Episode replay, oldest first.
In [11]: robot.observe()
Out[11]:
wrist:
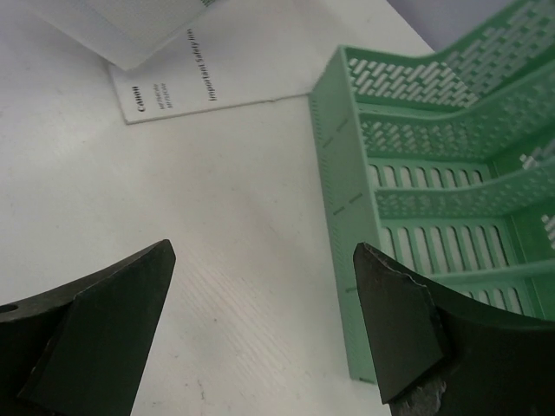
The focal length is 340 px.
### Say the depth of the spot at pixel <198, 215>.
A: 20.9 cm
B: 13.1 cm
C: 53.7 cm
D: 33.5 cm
D

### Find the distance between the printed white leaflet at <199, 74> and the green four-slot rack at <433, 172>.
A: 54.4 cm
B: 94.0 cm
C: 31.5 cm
C

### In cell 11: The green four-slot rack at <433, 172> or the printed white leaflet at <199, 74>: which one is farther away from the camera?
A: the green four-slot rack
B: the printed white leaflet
A

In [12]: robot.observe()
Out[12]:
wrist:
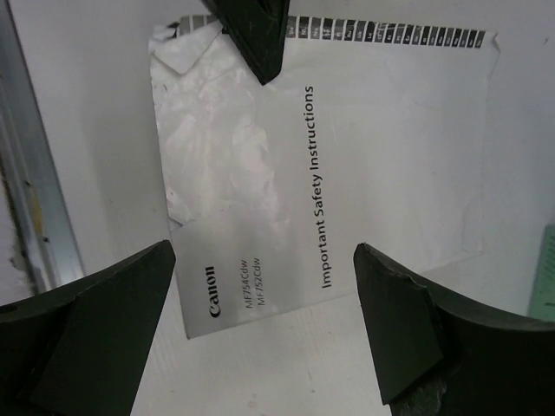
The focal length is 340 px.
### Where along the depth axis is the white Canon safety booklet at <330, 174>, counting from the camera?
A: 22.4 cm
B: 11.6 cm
A

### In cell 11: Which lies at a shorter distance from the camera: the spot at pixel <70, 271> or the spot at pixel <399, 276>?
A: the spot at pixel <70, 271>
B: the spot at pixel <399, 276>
B

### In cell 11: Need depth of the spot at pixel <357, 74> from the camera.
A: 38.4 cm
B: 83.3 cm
A

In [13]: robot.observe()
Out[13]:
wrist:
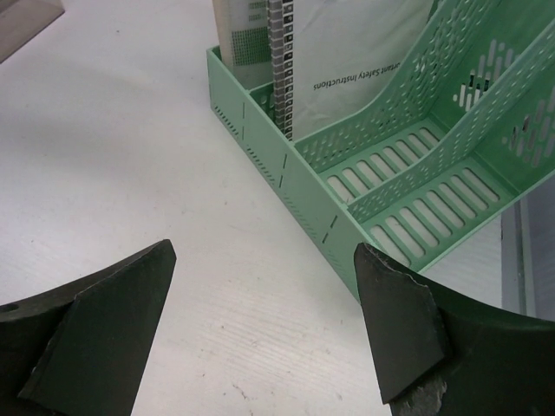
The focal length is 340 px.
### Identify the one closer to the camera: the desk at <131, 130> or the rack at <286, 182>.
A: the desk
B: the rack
B

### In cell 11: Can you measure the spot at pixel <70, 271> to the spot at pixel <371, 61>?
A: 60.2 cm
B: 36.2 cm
B

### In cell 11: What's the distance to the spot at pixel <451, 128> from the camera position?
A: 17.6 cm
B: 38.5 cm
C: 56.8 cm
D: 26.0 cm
B

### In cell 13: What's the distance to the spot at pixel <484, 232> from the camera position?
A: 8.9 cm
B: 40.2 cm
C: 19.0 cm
B

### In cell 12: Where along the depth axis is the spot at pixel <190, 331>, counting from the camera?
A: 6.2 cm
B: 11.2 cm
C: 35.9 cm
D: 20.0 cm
D

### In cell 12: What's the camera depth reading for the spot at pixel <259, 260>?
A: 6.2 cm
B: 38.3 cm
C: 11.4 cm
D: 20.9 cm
D

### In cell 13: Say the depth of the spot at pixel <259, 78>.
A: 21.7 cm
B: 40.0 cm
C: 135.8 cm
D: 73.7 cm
B

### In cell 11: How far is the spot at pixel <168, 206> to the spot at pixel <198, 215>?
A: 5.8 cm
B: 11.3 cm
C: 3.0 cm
C

